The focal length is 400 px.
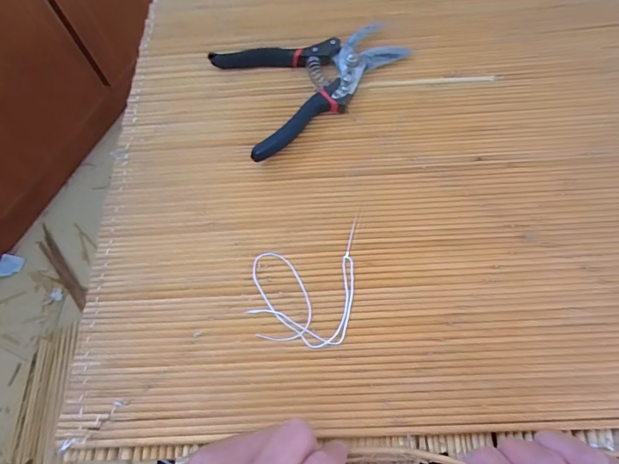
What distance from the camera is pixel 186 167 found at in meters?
0.372

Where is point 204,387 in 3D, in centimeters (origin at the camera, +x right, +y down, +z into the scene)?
(-7.5, 11.2, 28.6)

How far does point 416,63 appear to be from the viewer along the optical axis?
40.7 centimetres

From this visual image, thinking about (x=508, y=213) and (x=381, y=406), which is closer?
(x=381, y=406)

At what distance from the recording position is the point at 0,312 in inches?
30.19

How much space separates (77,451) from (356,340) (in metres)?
0.207

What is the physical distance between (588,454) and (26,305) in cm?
90.3

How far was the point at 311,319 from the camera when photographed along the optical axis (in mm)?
302

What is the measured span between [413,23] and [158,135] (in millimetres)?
294

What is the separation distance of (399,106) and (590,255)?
0.685 feet

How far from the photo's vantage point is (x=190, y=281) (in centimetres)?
32.6

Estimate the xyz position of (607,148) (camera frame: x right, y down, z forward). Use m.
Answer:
(0.262, -0.073, 0.351)

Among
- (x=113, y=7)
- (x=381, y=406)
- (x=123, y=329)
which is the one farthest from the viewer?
(x=113, y=7)

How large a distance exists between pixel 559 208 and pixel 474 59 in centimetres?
17.7

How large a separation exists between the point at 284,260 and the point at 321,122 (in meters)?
0.145

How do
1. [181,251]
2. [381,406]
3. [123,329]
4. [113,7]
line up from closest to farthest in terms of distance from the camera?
[381,406]
[123,329]
[181,251]
[113,7]

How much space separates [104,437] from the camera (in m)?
0.275

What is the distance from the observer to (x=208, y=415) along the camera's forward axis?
0.278 meters

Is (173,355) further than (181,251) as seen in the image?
No

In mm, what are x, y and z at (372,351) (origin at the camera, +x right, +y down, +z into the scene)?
(46, 87, 290)

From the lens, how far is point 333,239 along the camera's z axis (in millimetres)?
333

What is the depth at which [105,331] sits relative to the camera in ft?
1.006

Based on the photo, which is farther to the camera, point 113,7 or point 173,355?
point 113,7
